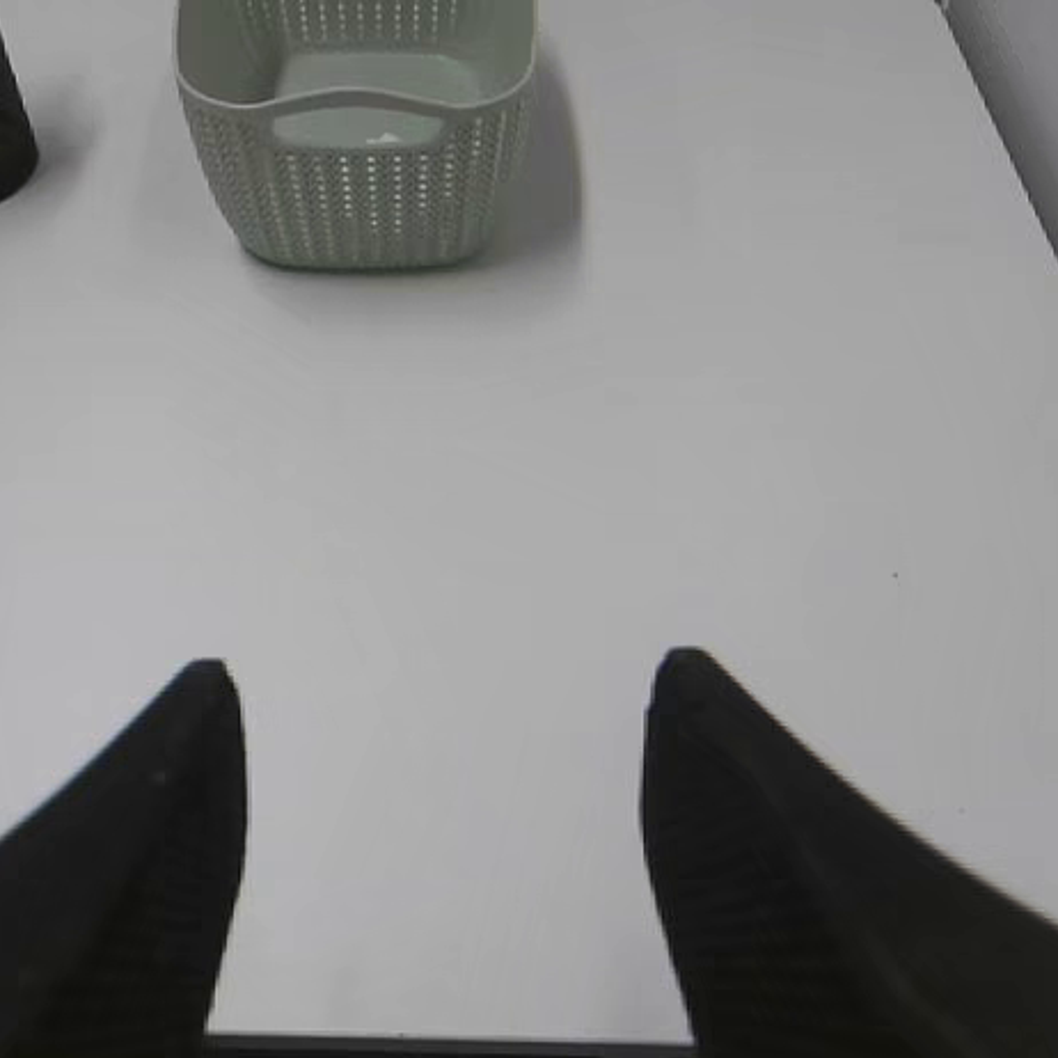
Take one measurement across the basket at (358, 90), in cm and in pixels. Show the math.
Actual size ~ 13.1 cm
Edge pixels: (193, 135), (527, 135)
Apparent size = 527 - 193 = 334 px
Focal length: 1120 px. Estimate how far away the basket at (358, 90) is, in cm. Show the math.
Distance = focal length * actual size / apparent size = 1120 * 13.1 / 334 = 43.9 cm
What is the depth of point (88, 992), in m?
0.072
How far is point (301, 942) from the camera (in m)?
0.316
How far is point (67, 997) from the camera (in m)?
0.068
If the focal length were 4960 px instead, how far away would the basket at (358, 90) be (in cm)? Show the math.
Distance = focal length * actual size / apparent size = 4960 * 13.1 / 334 = 194.5 cm
